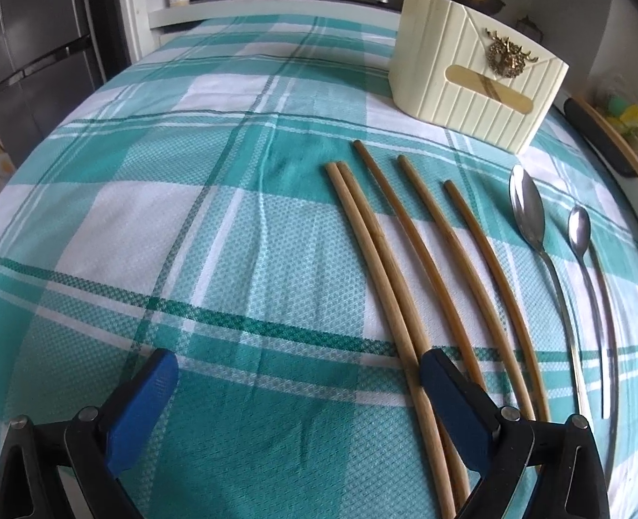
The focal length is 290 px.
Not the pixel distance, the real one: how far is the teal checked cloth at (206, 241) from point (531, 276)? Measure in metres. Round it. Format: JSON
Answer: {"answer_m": 0.20}
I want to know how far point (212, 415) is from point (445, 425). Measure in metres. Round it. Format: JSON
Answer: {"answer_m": 0.09}
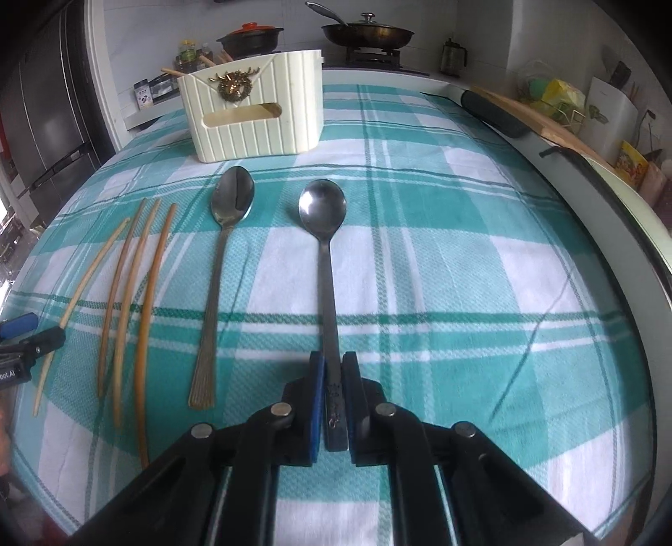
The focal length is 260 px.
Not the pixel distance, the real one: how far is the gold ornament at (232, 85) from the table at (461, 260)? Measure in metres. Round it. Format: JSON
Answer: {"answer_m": 0.28}
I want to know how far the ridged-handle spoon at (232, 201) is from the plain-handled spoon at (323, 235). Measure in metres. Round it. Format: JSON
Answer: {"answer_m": 0.09}
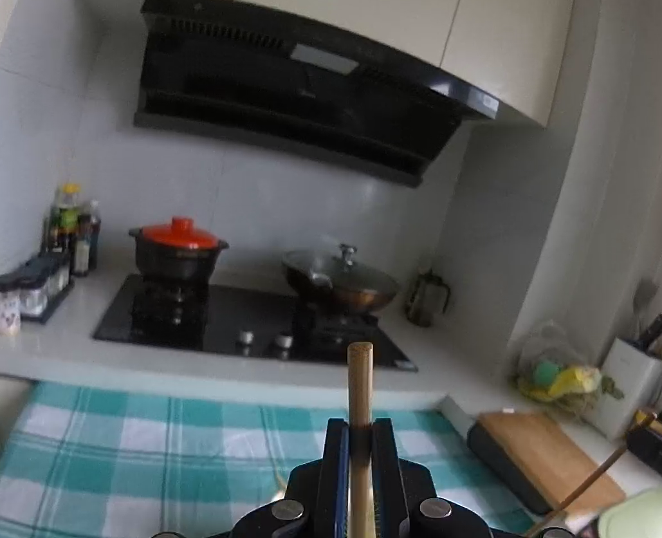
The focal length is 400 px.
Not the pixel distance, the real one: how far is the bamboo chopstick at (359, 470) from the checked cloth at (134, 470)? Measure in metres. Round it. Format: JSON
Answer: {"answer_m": 0.53}
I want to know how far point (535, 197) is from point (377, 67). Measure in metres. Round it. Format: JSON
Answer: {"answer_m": 0.55}
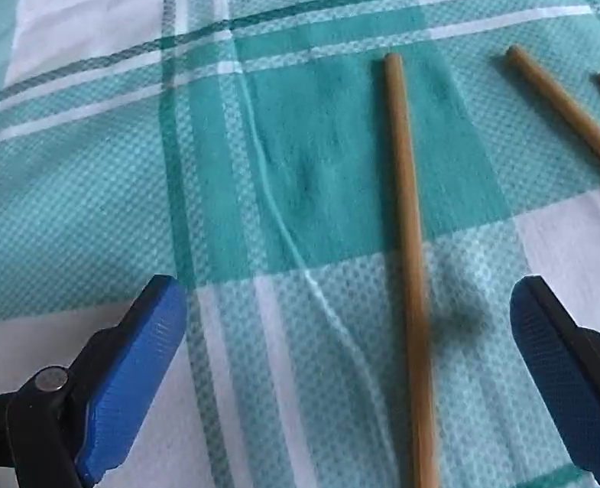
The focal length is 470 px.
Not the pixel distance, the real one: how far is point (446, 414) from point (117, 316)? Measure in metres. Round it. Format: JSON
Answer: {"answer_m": 0.10}
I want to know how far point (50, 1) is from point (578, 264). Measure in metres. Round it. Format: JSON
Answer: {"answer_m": 0.24}
